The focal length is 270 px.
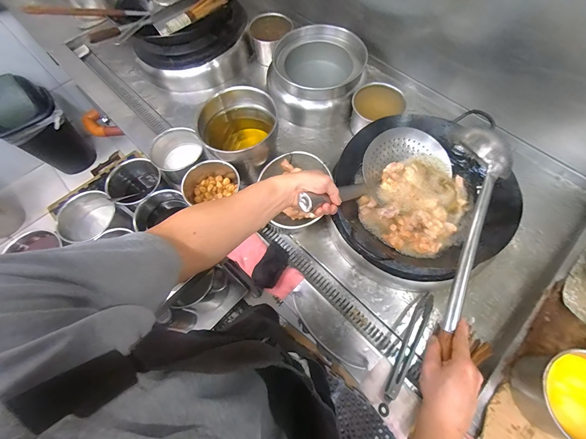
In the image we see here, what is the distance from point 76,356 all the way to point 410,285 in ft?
2.372

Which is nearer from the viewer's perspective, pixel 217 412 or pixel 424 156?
pixel 217 412

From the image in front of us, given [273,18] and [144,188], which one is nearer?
[144,188]

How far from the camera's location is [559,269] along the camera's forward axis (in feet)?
2.359

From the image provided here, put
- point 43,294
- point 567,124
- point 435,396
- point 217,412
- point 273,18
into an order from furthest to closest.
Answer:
point 273,18 > point 567,124 > point 435,396 > point 217,412 > point 43,294

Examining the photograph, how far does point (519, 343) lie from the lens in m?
0.640

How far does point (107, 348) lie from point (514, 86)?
3.725 ft

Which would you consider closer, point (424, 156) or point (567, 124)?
point (424, 156)

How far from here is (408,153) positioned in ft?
2.398

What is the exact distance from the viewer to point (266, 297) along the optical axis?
145.8 centimetres

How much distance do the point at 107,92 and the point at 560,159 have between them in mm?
1531

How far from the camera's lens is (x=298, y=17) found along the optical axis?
4.051 feet

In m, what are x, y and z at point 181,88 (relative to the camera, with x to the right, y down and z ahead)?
(-0.451, -0.532, 1.109)

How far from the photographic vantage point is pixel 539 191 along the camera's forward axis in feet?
2.802

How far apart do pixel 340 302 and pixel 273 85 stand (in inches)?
30.98

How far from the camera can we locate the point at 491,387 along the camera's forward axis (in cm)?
61.4

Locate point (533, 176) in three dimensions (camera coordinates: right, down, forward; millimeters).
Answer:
(766, -138, 870)

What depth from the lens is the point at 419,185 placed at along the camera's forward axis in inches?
26.83

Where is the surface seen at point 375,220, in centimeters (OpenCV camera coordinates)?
(20.6, 0.3, 68.3)

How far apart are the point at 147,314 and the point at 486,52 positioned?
3.547 feet

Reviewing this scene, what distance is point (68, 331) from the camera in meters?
0.173

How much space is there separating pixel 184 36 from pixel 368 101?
0.700 m

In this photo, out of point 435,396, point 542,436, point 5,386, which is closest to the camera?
point 5,386
